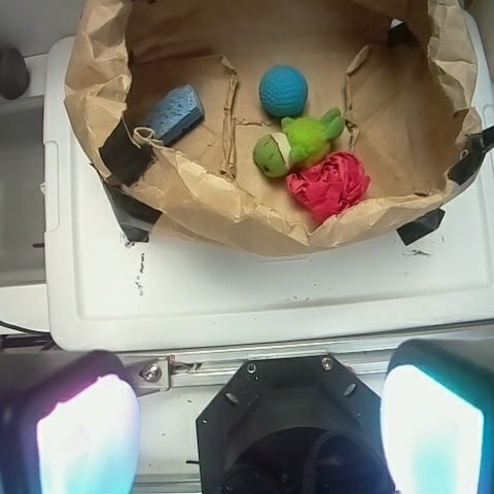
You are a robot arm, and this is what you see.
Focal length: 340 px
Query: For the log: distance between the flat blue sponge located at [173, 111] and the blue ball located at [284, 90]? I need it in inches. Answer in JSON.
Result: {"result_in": 3.6}
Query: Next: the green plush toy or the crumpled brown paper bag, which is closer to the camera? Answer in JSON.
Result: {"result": "crumpled brown paper bag"}
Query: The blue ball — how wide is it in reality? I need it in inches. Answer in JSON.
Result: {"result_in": 1.5}
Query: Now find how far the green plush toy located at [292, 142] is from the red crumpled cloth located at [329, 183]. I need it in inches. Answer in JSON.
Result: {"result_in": 1.7}
